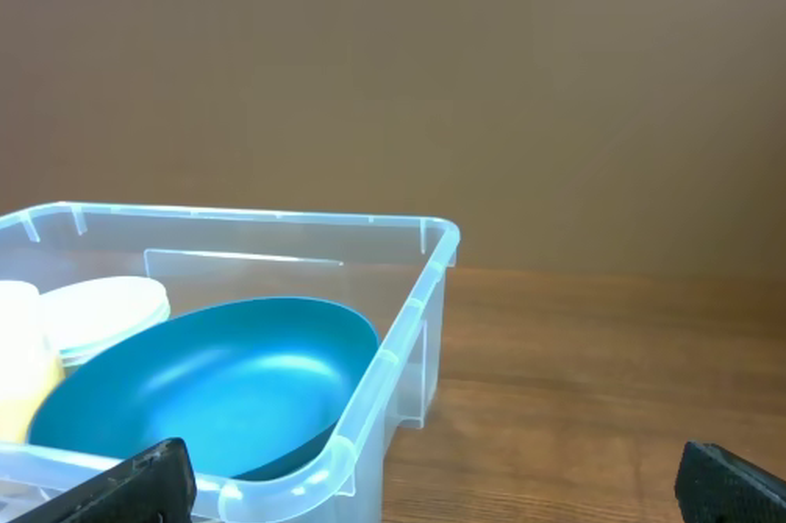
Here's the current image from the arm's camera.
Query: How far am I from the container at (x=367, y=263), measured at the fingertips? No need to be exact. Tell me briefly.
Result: Estimated at 0.32 m.
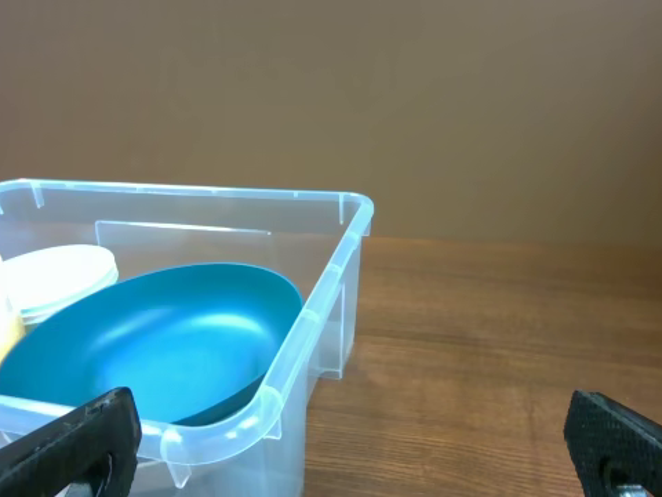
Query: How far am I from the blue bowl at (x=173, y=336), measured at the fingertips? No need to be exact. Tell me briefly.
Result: Estimated at 0.33 m.
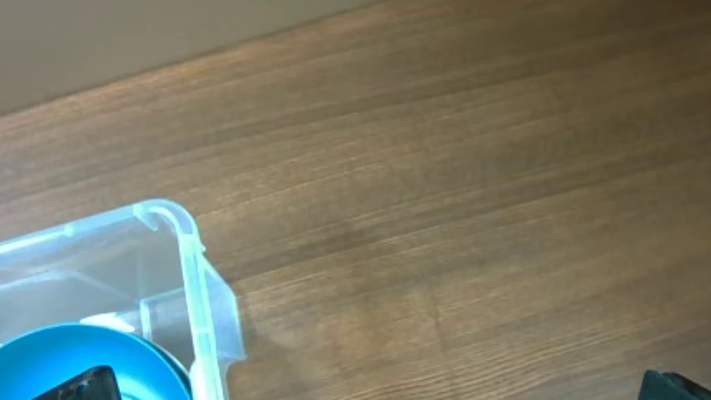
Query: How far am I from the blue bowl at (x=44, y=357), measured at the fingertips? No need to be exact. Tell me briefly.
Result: Estimated at 0.37 m.
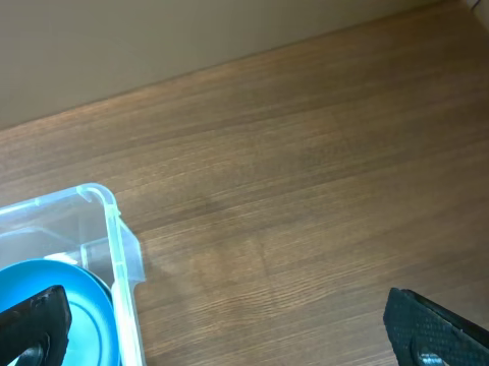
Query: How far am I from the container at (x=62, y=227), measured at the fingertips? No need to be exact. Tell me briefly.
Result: Estimated at 0.34 m.
